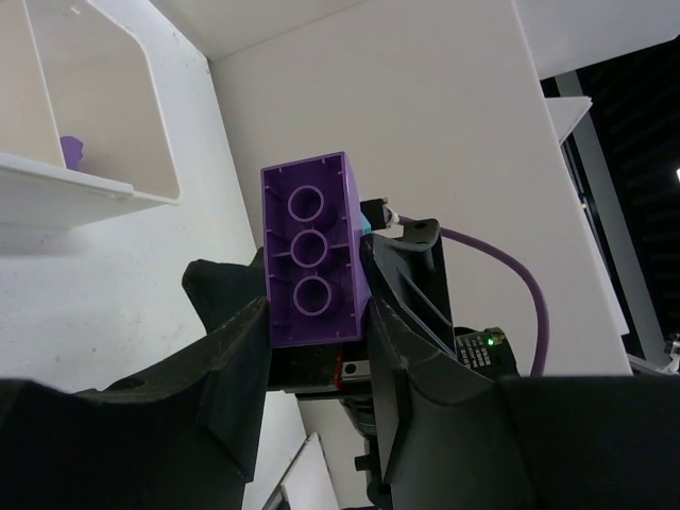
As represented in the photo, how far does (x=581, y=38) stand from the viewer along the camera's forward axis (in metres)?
1.063

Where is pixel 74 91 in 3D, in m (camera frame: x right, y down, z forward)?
(-0.219, -0.139, 0.337)

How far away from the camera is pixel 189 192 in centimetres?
54.5

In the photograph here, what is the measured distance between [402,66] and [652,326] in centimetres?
367.0

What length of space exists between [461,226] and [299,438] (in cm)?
44.5

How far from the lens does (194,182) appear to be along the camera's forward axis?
0.567 metres

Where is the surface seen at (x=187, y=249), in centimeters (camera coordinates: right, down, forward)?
(-18.7, -1.4, 50.0)

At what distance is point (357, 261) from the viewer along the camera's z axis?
14.1 centimetres

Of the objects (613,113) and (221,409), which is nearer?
(221,409)

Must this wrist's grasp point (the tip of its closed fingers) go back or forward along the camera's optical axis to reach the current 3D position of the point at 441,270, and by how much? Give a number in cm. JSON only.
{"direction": "forward", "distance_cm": 8.6}

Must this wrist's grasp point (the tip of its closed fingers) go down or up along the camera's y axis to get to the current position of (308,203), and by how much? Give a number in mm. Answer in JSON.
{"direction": "up", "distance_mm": 37}

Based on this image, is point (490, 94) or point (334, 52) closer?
point (490, 94)

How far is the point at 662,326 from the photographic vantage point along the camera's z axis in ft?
10.935

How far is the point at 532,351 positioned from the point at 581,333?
82mm

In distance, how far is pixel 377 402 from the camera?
4.49 inches

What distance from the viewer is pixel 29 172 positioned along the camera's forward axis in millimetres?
195

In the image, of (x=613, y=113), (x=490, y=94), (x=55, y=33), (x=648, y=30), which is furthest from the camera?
(x=613, y=113)

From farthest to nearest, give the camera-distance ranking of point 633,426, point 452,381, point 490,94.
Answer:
point 490,94 → point 452,381 → point 633,426

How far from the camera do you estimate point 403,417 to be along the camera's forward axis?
0.071 m

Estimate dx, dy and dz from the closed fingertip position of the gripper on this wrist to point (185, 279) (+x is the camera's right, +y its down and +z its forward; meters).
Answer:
(-0.057, -0.009, 0.016)

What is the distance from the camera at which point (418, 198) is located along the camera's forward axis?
0.720 meters

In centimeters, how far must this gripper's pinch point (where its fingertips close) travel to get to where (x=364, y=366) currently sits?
7.6

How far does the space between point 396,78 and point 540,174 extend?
297 millimetres

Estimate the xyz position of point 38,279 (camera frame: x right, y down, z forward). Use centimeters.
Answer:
(-21.4, 1.3, 29.0)

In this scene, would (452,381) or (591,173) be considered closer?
(452,381)

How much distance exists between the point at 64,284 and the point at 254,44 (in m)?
0.634

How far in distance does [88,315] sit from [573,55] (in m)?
1.338
